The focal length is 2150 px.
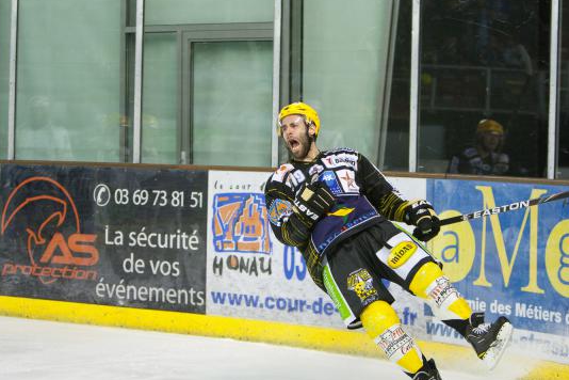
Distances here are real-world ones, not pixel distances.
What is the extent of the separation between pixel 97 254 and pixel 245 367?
3.19 meters

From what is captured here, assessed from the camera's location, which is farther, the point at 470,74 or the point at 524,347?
the point at 470,74

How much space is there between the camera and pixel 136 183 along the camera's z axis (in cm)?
1404

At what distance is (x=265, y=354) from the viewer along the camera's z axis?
11972mm

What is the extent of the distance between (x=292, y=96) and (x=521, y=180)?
133 inches

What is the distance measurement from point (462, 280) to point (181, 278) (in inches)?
105

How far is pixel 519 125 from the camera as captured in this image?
1226 centimetres

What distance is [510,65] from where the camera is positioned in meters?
12.4

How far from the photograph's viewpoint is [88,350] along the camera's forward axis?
39.4ft

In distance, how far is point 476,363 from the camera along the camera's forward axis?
11.0m

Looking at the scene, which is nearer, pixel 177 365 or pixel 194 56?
pixel 177 365

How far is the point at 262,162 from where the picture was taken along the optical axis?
1445cm

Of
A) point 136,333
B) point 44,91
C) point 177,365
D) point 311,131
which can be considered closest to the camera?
point 311,131

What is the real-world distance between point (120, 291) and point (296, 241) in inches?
188

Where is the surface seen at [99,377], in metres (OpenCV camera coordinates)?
(-0.90, 0.91, 10.51)

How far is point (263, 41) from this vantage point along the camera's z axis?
14415mm

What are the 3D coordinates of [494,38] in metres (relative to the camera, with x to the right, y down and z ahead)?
(1.22, -0.88, 12.50)

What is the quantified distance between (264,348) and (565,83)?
2283 millimetres

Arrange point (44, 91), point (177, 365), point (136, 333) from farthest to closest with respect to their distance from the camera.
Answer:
point (44, 91)
point (136, 333)
point (177, 365)

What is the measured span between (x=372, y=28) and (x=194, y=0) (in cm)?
174

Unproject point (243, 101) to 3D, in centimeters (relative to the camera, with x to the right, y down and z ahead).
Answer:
(-28, -60, 1474)

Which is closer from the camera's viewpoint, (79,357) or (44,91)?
(79,357)

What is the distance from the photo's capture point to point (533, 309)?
10637mm
